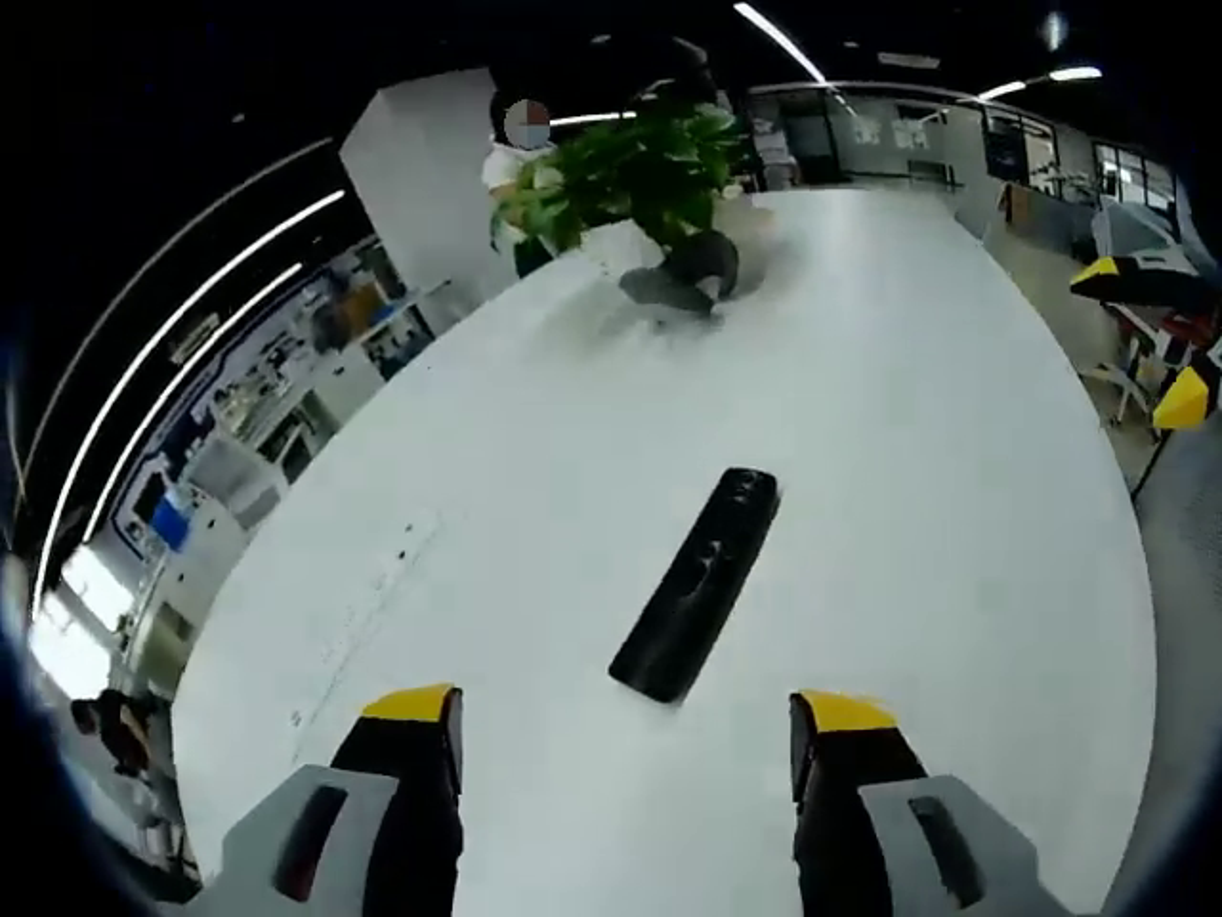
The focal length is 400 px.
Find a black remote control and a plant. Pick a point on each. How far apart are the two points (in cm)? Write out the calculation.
Black remote control: pixel (659, 660), depth: about 18.6 cm
Plant: pixel (659, 167), depth: about 37.3 cm
Gap in the image plane: about 47.4 cm
Depth gap = 37.3 - 18.6 = 18.7 cm
Distance = sqrt(gap in the image plane^2 + depth gap^2) = sqrt(47.4^2 + 18.7^2) = 51.0 cm
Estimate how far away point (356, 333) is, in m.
2.000
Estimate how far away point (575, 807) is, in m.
0.153
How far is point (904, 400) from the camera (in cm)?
26.1
